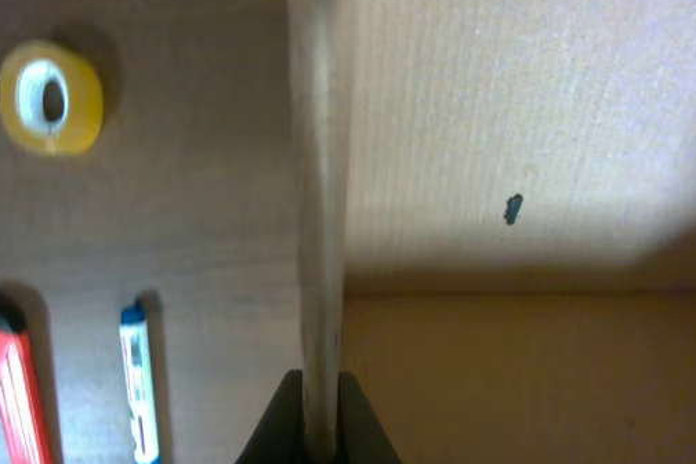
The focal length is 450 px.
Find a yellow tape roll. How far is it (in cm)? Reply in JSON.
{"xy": [42, 68], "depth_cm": 24.3}
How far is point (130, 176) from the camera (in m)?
0.267
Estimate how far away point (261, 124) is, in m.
0.258
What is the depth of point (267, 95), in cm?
25.5
